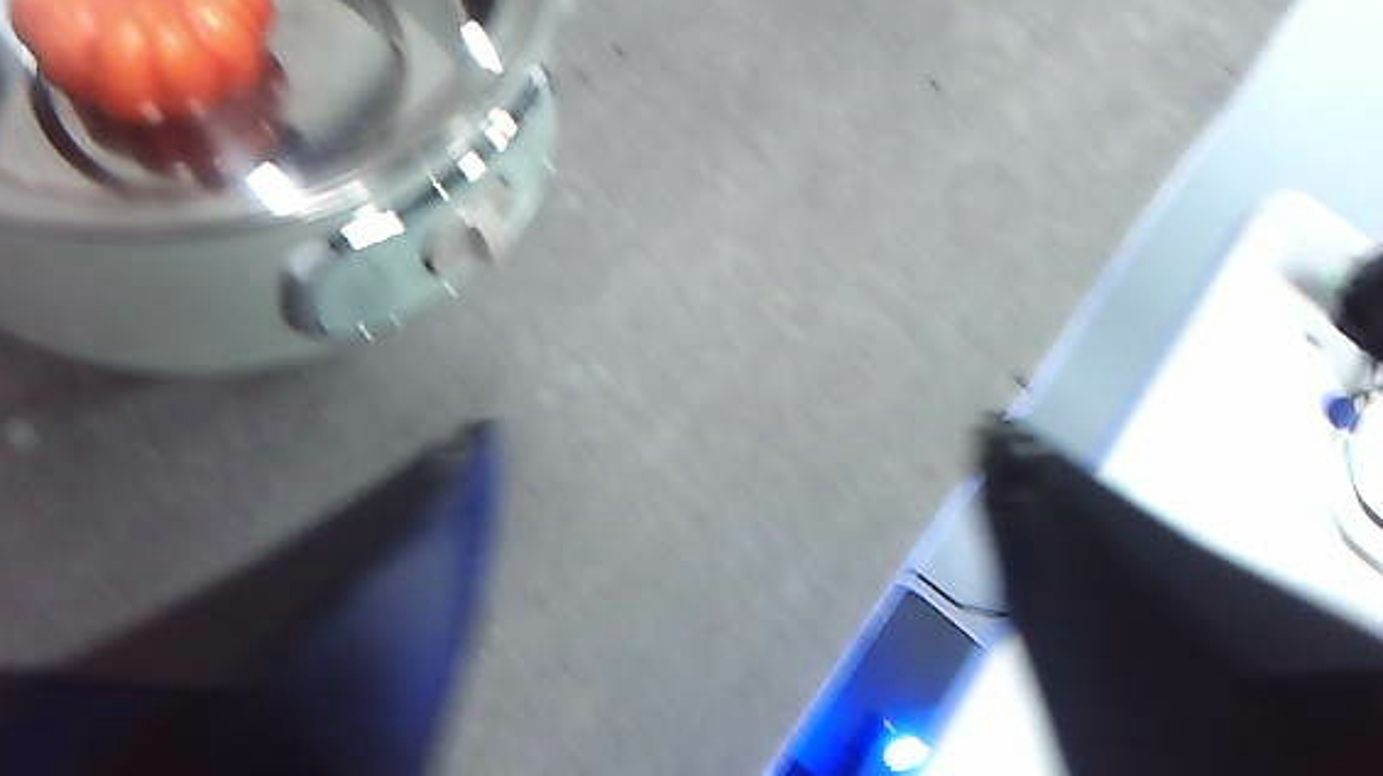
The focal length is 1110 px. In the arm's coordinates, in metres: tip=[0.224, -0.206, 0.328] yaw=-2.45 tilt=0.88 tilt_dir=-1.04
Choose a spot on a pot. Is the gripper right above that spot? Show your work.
Pot: at (206, 290)
Where the gripper would land: (568, 721)
Gap right in the image ≈ -0.125 m
Gap up in the image ≈ 0.110 m
Image right, in the arm's axes = (cos(yaw), sin(yaw)) = (cos(-2.45), sin(-2.45)) = (-0.770, -0.638)
Image up, in the arm's axes = (-sin(yaw), cos(yaw)) = (0.638, -0.770)
Move = gap right × image right + gap up × image up = -0.125 × (-0.770, -0.638) + 0.110 × (0.638, -0.770) = (0.166, -0.005) m
New position = tip + move = (0.224, -0.206) + (0.166, -0.005) = (0.390, -0.211) m
Length of the move = √(0.166² + (-0.005)²) = 0.166 m
Lined up (within 0.02 m)? 0.166 ≥ 0.02, so no
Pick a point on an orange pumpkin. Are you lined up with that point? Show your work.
Orange pumpkin: at (143, 18)
Where the gripper would land: (568, 721)
Gap right in the image ≈ -0.166 m
Gap up in the image ≈ 0.207 m
Image right, in the arm's axes = (cos(yaw), sin(yaw)) = (cos(-2.45), sin(-2.45)) = (-0.770, -0.638)
Image up, in the arm's axes = (-sin(yaw), cos(yaw)) = (0.638, -0.770)
Move = gap right × image right + gap up × image up = -0.166 × (-0.770, -0.638) + 0.207 × (0.638, -0.770) = (0.260, -0.053) m
New position = tip + move = (0.224, -0.206) + (0.260, -0.053) = (0.484, -0.259) m
Length of the move = √(0.260² + (-0.053)²) = 0.265 m
Lined up (within 0.02 m)? 0.265 ≥ 0.02, so no
